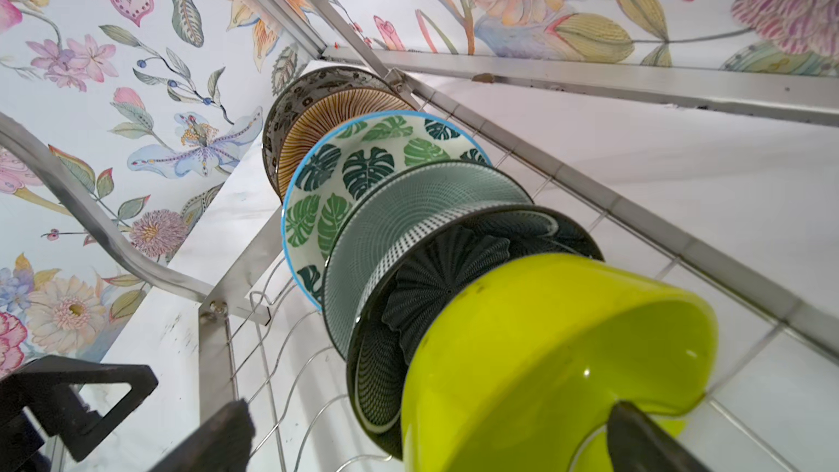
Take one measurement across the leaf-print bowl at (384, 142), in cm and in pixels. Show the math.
Physical size: about 10.5 cm
Edges: (285, 253), (441, 119)
Apparent size = sqrt((441 - 285)^2 + (253 - 119)^2) = 206 px
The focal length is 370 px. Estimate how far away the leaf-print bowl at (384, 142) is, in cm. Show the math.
Depth = focal length * physical size / apparent size = 370 * 10.5 / 206 = 18.9 cm
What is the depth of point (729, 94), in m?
0.229
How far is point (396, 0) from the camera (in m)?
0.436
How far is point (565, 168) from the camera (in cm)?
25.4
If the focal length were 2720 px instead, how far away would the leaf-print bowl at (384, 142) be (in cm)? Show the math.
Depth = focal length * physical size / apparent size = 2720 * 10.5 / 206 = 138.6 cm
